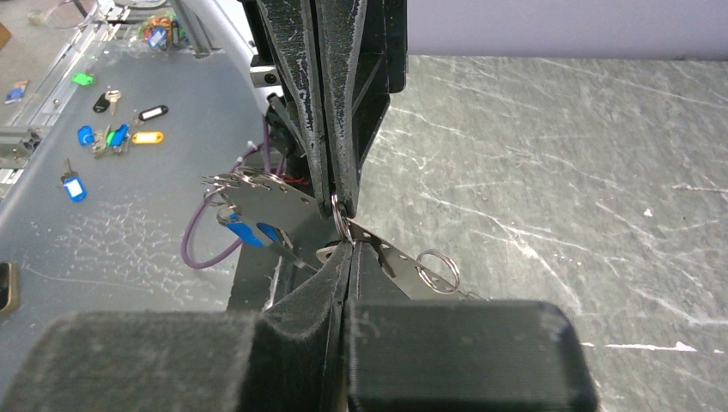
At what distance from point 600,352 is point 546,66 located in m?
0.487

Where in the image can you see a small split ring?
[438, 270]

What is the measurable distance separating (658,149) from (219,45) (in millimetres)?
778

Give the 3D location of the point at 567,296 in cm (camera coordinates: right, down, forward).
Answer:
(24.3, 11.4, 45.7)

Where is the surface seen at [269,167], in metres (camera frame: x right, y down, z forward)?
(-0.144, -0.051, 0.527)

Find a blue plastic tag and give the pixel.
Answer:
(250, 232)

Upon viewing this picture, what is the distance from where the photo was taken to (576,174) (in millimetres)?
547

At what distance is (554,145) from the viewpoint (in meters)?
0.576

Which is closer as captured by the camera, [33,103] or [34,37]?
[33,103]

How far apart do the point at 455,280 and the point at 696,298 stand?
293 mm

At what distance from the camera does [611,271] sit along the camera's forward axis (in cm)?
47.1

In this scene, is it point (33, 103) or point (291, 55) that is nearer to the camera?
point (291, 55)

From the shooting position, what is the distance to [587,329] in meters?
0.436

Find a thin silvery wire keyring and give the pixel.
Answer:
(340, 221)

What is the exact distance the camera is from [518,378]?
0.098 feet

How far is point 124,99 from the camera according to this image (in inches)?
25.74

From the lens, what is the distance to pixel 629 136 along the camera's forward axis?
1.901 feet

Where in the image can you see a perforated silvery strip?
(388, 251)

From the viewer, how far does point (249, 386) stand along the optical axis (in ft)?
0.107

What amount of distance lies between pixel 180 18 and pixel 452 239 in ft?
1.982

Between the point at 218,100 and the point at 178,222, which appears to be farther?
the point at 218,100
